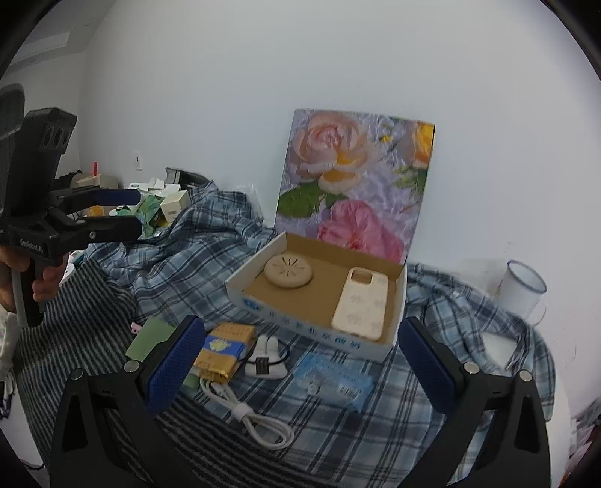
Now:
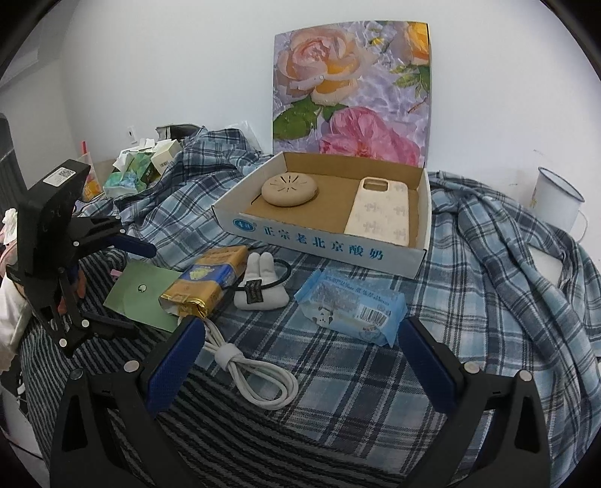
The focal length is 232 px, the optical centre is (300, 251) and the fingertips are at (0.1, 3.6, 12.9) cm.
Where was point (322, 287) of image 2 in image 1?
[313, 369]
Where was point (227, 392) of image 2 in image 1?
[240, 435]
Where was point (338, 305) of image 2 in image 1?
[324, 382]
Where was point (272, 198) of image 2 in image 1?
[273, 278]
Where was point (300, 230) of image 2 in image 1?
[298, 320]
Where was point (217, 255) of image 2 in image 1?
[231, 330]
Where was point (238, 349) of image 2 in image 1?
[249, 406]
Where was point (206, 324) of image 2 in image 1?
[223, 386]
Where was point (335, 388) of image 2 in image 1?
[318, 437]
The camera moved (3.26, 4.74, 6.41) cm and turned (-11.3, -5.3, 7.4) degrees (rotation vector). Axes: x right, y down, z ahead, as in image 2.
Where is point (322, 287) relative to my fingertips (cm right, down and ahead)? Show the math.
In image 1: (313, 369)
Lens distortion: too large to triangulate
Estimated depth ≈ 17.6 cm
Right of the camera = (x − centre x) × depth / focal length = (322 − 300) × 17.6 / 232 = 1.7 cm
Down from the camera = (y − centre y) × depth / focal length = (287 − 251) × 17.6 / 232 = 2.7 cm
Offset = (right, down, depth) − fingertips = (1.7, 2.7, 17.6) − (0.1, 3.6, 12.9) = (1.6, -0.9, 4.7) cm
Between the fingers? no
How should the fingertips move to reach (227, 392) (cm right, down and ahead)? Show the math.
In image 1: (240, 435)
Lens distortion: large, but it mostly cancels out here
With the camera's turn undone = (240, 435) rotated by (11.3, 5.3, -7.4) degrees = (286, 372)
Shift in x = 286 − 227 = 59 px
Pixels from centre = 286 − 300 = -14 px
Depth = (focal length × move right − pixels from centre × move ahead) / shift = (232 × 3.26 − (-14) × 6.41) / 59 = (756.32 − (-89.74)) / 59 = 846.06 / 59 = 14.3 cm
Right of the camera ≈ -5.4 cm
Down from the camera ≈ 10.5 cm
Offset = (right, down, depth) − fingertips = (-5.4, 10.5, 14.3) − (0.1, 3.6, 12.9) = (-5.5, 6.9, 1.4) cm
Between the fingers? no
